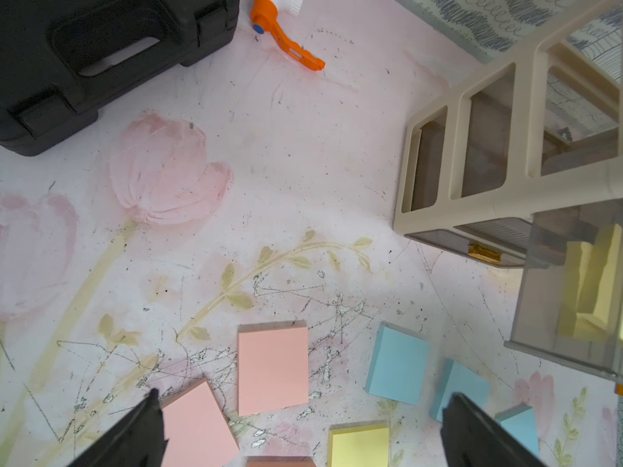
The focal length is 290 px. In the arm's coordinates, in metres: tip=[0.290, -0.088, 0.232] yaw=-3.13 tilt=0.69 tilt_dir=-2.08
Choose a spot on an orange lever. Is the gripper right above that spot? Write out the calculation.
Orange lever: pixel (263, 24)
Where the gripper would land: (223, 327)
Offset right in the image ≈ 0.030 m
Offset up in the image ≈ 0.306 m
Image right, in the arm's axes = (cos(yaw), sin(yaw)) = (cos(-3.13), sin(-3.13)) = (-1.000, -0.012)
Image up, in the arm's axes = (-sin(yaw), cos(yaw)) = (0.012, -1.000)
Move = offset right · image right + offset up · image up = 0.030 · (-1.000, -0.012) + 0.306 · (0.012, -1.000) = (-0.026, -0.306) m
Target = tip + move = (0.290, -0.088) + (-0.026, -0.306) = (0.264, -0.394) m
Distance to move = √((-0.026)² + (-0.306)²) = 0.307 m
Lined up (within 0.02 m)? 0.307 ≥ 0.02, so no
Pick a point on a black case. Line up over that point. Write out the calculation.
Black case: pixel (4, 54)
Where the gripper would land: (223, 327)
Offset right in the image ≈ -0.159 m
Offset up in the image ≈ 0.185 m
Image right, in the arm's axes = (cos(yaw), sin(yaw)) = (cos(-3.13), sin(-3.13)) = (-1.000, -0.012)
Image up, in the arm's axes = (-sin(yaw), cos(yaw)) = (0.012, -1.000)
Move = offset right · image right + offset up · image up = -0.159 · (-1.000, -0.012) + 0.185 · (0.012, -1.000) = (0.161, -0.183) m
Target = tip + move = (0.290, -0.088) + (0.161, -0.183) = (0.451, -0.271) m
Distance to move = √(0.161² + (-0.183)²) = 0.244 m
Lined up before moving (within 0.02 m)? 0.244 ≥ 0.02, so no
